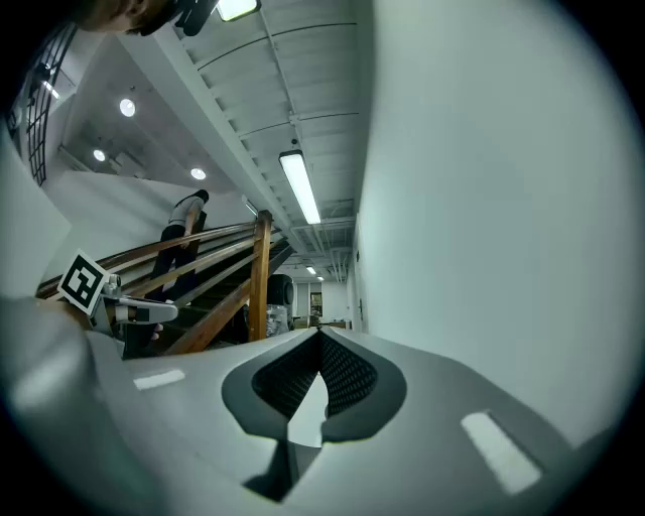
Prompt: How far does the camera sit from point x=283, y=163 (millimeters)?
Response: Close to 1130 mm.

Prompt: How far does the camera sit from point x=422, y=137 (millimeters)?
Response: Close to 330 mm.

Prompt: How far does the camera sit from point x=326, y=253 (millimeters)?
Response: Close to 3535 mm.

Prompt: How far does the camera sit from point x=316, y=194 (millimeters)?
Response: Close to 2022 mm.

